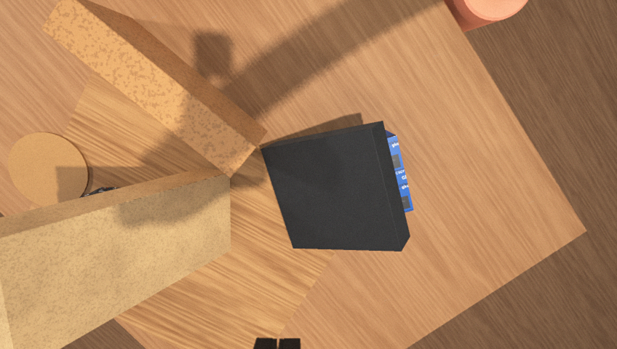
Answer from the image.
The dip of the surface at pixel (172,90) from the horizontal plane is 0 deg.
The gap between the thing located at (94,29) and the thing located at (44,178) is 13.9 centimeters.
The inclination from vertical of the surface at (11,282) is 29 deg.
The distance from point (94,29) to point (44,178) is 26.7 centimeters.
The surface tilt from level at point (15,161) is 0 deg.
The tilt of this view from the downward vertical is 14 deg.
